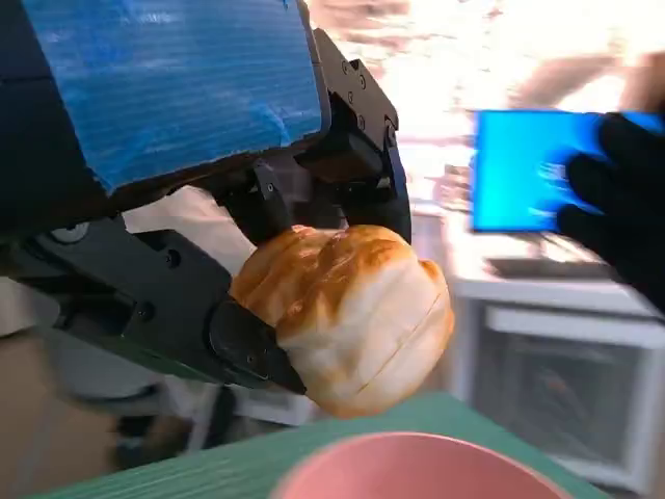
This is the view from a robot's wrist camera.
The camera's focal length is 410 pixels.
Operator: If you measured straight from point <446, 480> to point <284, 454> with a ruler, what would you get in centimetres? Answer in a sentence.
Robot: The vector from point <446, 480> to point <284, 454> has a length of 19.9cm.
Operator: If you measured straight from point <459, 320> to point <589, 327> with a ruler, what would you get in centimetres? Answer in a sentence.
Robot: The vector from point <459, 320> to point <589, 327> has a length of 29.2cm.
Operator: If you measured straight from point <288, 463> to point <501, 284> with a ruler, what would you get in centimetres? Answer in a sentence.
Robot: The vector from point <288, 463> to point <501, 284> has a length of 70.4cm.
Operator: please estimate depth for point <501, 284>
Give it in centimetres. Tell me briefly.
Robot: Point <501, 284> lies at roughly 95.0cm from the camera.
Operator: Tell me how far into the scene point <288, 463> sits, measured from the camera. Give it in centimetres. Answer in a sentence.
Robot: Seen from the camera, point <288, 463> lies at a depth of 42.2cm.
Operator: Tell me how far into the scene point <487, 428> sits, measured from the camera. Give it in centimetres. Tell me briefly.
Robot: The camera's distance to point <487, 428> comes out to 49.9cm.
